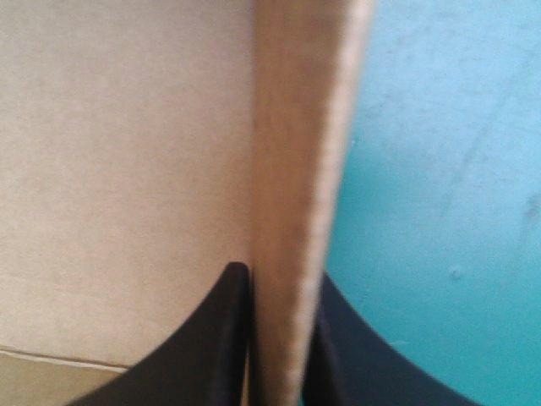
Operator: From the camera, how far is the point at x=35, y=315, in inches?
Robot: The depth is 7.3 in.
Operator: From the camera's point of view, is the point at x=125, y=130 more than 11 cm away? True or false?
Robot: true
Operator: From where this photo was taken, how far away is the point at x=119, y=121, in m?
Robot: Somewhere near 0.161 m.
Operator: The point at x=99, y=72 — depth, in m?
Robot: Roughly 0.157 m from the viewpoint.
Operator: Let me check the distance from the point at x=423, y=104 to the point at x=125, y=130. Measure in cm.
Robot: Around 11.2 cm.
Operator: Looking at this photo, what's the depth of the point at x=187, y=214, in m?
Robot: Close to 0.170 m.
